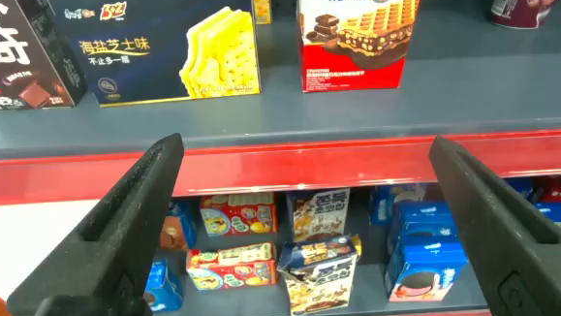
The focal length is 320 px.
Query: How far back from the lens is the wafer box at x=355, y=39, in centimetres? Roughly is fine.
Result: The depth is 28 cm.
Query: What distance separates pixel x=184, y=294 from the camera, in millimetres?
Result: Somewhere near 581 mm.
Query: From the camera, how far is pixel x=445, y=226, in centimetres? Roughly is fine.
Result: 52 cm from the camera.
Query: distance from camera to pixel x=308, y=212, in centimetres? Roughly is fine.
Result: I'd say 54 cm.
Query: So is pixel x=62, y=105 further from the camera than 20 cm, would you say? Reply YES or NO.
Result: YES.
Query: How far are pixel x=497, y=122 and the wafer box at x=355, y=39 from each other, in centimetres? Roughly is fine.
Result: Somewhere around 15 cm.
